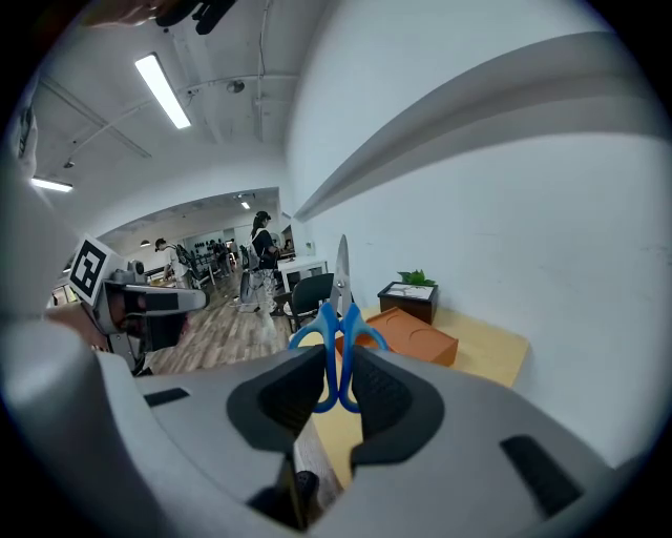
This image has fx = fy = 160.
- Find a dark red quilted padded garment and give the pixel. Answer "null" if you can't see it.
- null
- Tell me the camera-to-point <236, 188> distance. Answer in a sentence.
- Point <236, 188> has a depth from the camera of 2.64 metres.
